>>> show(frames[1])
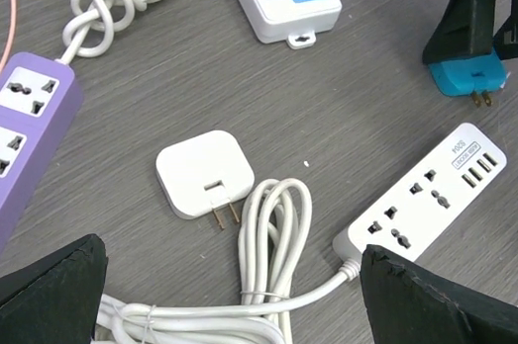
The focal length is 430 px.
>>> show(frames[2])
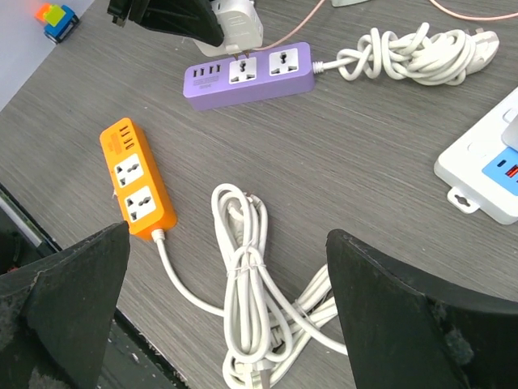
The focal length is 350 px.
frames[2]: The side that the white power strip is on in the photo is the right.
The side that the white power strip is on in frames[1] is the right.
